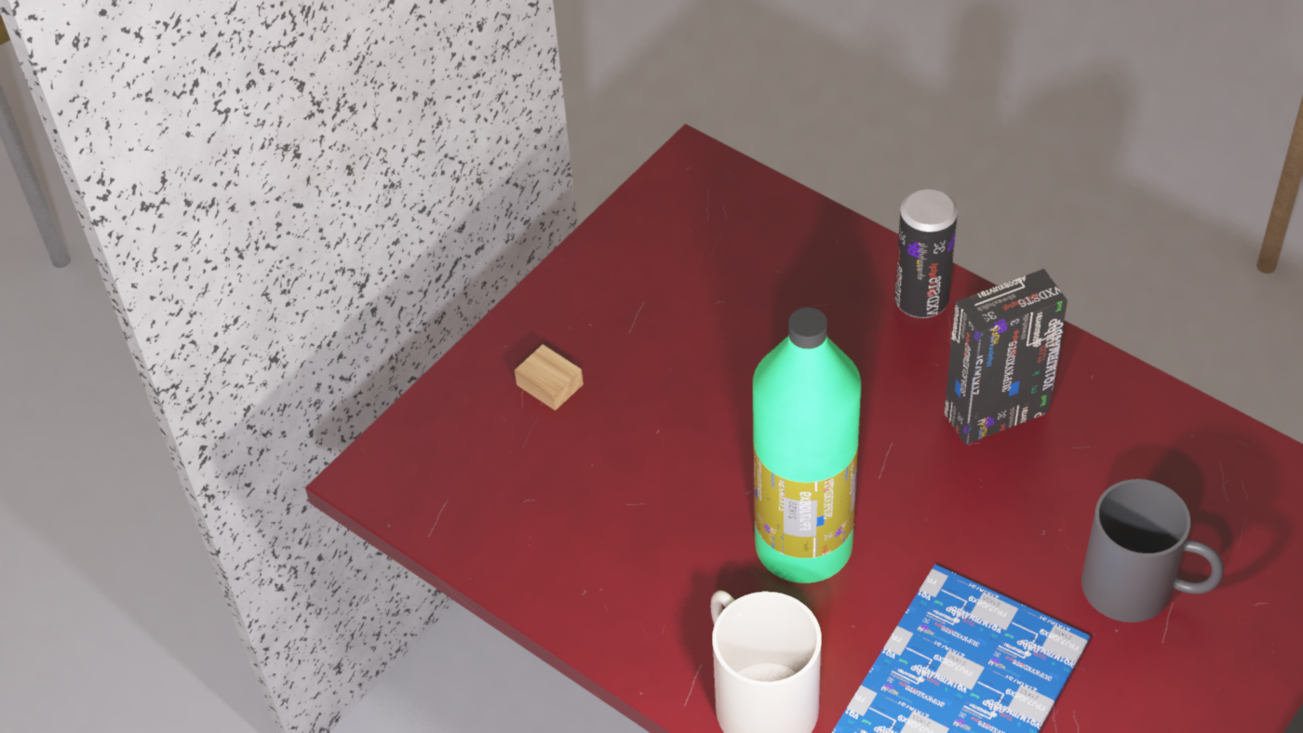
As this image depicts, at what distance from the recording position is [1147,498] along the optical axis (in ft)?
5.937

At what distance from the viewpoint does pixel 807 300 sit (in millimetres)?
2072

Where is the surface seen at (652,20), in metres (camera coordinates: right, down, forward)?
(0.002, -0.564, 3.432)

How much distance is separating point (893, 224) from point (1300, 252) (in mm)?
590

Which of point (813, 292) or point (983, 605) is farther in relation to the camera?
point (813, 292)

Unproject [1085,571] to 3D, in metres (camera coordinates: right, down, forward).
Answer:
(0.378, 0.179, 1.832)

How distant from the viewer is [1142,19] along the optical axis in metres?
3.380

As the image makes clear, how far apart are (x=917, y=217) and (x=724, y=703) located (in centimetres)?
50.6

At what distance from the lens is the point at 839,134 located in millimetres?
3253

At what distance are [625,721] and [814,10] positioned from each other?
133.1 cm

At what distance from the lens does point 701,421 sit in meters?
1.985

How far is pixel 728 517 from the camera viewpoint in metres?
1.916

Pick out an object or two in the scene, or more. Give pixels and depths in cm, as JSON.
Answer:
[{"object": "block", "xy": [548, 377], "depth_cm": 199.8}, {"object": "mug", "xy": [1141, 530], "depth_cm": 184.8}]

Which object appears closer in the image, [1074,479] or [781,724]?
[781,724]

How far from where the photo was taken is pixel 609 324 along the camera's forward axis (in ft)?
6.775

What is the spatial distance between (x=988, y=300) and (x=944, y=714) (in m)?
0.363

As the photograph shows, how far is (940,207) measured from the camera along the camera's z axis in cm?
196.0

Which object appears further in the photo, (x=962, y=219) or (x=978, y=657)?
(x=962, y=219)
